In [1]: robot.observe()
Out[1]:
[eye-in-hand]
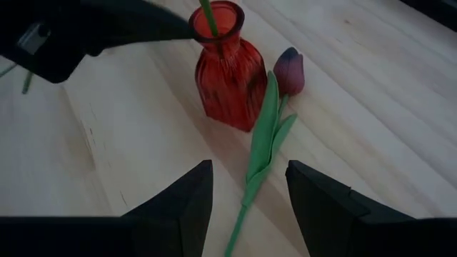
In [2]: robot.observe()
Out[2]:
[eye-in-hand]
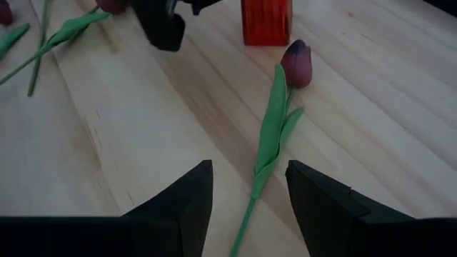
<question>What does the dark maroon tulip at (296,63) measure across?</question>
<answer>2.9cm</answer>
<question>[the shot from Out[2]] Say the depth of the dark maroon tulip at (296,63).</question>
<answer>21.7cm</answer>
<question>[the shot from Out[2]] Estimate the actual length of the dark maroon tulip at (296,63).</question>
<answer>4.5cm</answer>
